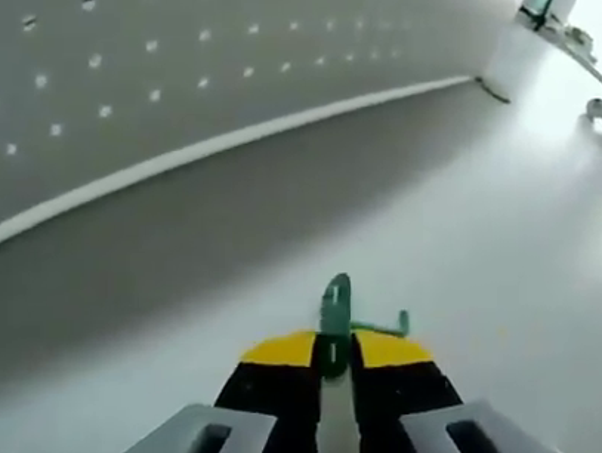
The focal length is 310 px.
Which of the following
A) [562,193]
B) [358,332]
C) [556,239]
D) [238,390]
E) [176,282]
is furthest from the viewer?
[562,193]

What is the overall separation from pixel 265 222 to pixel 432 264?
9.5 centimetres

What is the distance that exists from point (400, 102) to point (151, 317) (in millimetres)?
253

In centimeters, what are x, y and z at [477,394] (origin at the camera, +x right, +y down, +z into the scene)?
(8.4, 8.8, 12.4)

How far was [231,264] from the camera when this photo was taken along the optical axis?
14.6 cm

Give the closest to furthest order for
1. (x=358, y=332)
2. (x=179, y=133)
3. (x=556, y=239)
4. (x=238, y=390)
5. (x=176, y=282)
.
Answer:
(x=238, y=390), (x=358, y=332), (x=176, y=282), (x=179, y=133), (x=556, y=239)

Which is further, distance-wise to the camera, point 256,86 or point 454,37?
point 454,37

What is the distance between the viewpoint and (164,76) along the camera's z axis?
12.6cm

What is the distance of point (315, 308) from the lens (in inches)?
5.55

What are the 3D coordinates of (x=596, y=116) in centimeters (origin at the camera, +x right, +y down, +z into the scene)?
(65.9, -22.1, 43.4)

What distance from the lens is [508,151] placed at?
25.3 cm

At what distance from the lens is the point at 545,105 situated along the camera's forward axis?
369 mm

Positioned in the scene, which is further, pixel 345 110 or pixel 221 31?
pixel 345 110

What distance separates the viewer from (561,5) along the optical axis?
2.618 meters

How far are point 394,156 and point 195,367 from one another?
0.181 metres

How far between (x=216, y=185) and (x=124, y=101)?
0.225 feet

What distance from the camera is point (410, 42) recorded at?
0.685 ft

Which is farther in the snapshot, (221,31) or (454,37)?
(454,37)

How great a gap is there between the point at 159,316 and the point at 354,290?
0.092 m

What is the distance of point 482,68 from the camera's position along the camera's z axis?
0.340m

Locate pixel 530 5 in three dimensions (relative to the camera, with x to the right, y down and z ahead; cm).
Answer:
(146.4, -138.2, 123.2)

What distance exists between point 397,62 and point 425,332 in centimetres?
20.4

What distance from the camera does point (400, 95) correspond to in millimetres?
263
